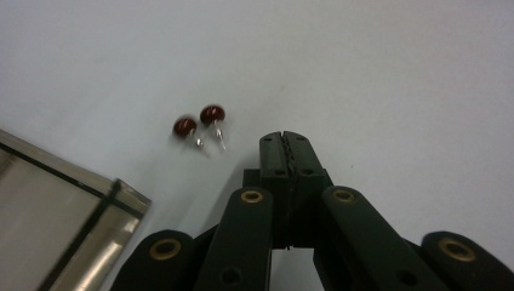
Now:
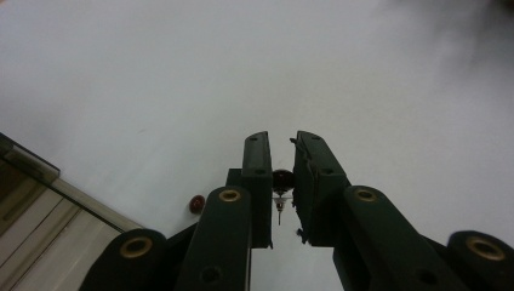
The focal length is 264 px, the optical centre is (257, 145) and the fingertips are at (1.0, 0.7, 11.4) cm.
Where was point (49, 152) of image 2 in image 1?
out of view
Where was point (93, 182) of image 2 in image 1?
[34, 125]
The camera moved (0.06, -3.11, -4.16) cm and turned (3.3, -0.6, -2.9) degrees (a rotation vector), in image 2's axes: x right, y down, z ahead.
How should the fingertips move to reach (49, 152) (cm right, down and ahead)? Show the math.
In image 1: out of view, so can't triangulate
Depth by eye ~ 17.6 cm
Right of the camera = (x - centre x) * depth / focal length = (49 - 257) * 17.6 / 264 = -13.9 cm
Down from the camera = (y - centre y) * depth / focal length = (152 - 145) * 17.6 / 264 = 0.5 cm
From the fingertips = (right, down, depth) - fingertips = (-13.9, 0.5, 17.6) - (1.0, 0.7, 11.4) = (-14.9, -0.2, 6.2) cm
Is that point where the fingertips would close? no
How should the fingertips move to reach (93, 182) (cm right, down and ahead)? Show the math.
In image 1: (34, 125)
Lens distortion: small
With the camera's turn undone = (34, 125) rotated by (-3.3, 0.6, 2.9) degrees = (40, 129)
Shift in x = 40 - 93 = -53 px
Pixels from centre = 40 - 257 = -217 px
Depth = (focal length * move right - pixels from centre * move ahead) / shift = (264 * 0.06 - (-217) * (-4.16)) / (-53) = (15.84 - 902.72) / (-53) = -886.88 / (-53) = 16.7 cm
Right of the camera = (x - centre x) * depth / focal length = (93 - 257) * 16.7 / 264 = -10.4 cm
Down from the camera = (y - centre y) * depth / focal length = (182 - 145) * 16.7 / 264 = 2.3 cm
From the fingertips = (right, down, depth) - fingertips = (-10.4, 2.3, 16.7) - (1.0, 0.7, 11.4) = (-11.4, 1.6, 5.3) cm
Is that point where the fingertips would close? no
